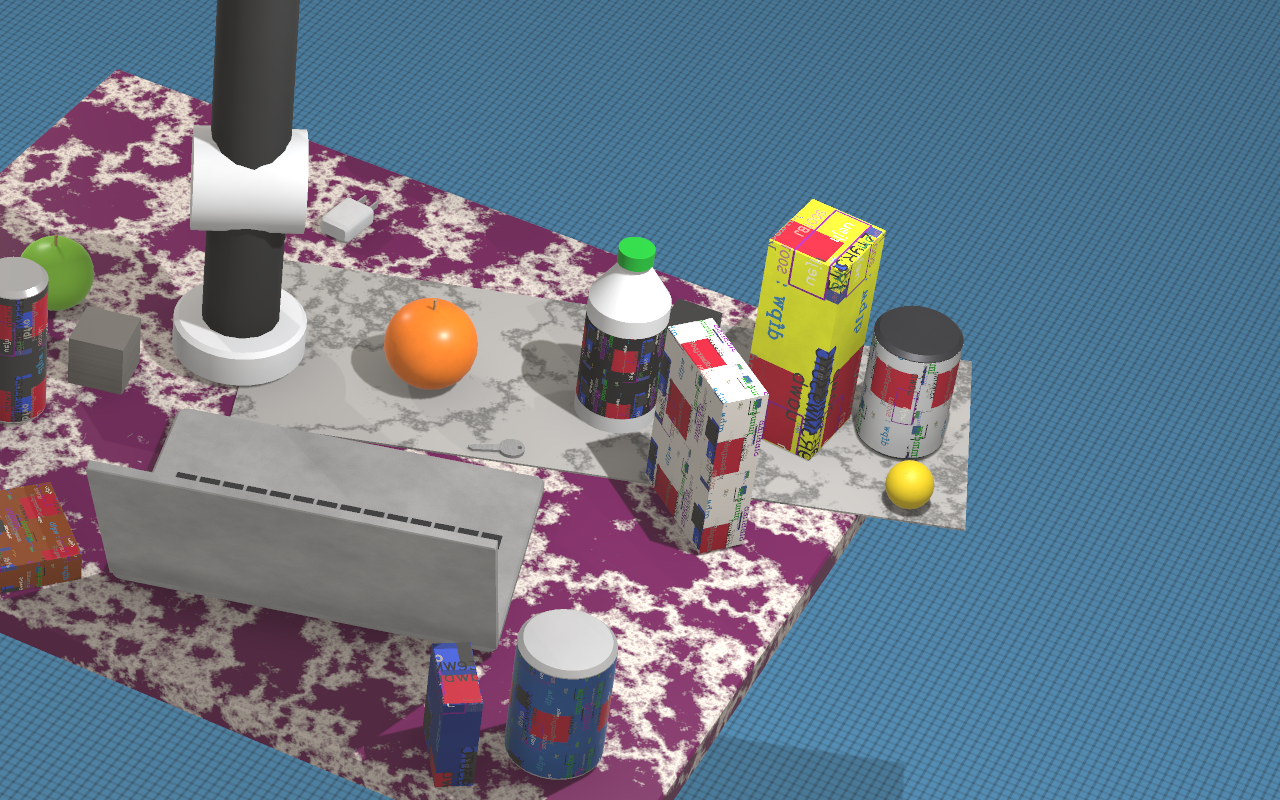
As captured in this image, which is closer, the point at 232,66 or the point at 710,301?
the point at 232,66

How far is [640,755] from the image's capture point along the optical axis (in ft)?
9.27

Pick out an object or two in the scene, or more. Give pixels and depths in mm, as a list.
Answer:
- block [104, 350]: 3060 mm
- ball [909, 484]: 3056 mm

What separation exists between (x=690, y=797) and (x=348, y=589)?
1193 mm

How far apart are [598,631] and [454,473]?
31.8 centimetres

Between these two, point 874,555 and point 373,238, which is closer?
point 373,238

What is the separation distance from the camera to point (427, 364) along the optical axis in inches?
121.59

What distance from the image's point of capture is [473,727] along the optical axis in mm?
2741

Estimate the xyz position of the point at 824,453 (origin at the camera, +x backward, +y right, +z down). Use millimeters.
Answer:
(-3127, 152, 44)

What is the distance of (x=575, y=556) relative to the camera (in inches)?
117.82

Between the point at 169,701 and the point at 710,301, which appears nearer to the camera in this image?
the point at 169,701

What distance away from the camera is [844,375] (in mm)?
3106

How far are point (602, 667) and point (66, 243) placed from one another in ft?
2.24

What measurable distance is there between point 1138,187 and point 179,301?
209.6 centimetres

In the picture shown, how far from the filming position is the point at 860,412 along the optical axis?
313.4 centimetres

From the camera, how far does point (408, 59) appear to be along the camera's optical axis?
196.27 inches

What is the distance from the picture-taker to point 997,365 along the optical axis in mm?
4612

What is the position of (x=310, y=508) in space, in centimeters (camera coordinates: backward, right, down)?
(-272.9, -23.7, 7.8)
